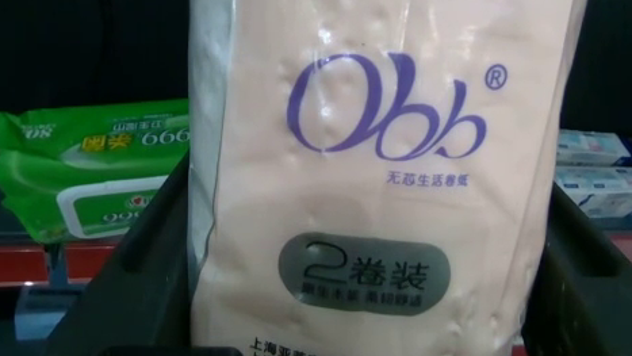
Would the surface at [118, 106] be more than 9.9 inches from the camera in this shot?

yep

Camera distance of the surface at [42, 207]? A rough figure will do. Use a full sentence.

The range from the camera to the surface at [42, 207] is 13 inches.

Can you tell me which is farther away, the surface at [60, 196] or the surface at [146, 60]? Use a full sentence.

Of the surface at [60, 196] and the surface at [146, 60], the more remote from the camera is the surface at [146, 60].

Checking: how far is the surface at [175, 91] from my camera right now? A rough figure will do. Use a full sentence.

In this image, the depth of the surface at [175, 91] is roughly 21 inches.

does the surface at [41, 8] sit further than 10 inches away from the lens

yep

Tell me the distance between the camera and the surface at [140, 7]. A rough figure will do. Use a full sentence.

The distance from the camera to the surface at [140, 7] is 20 inches.

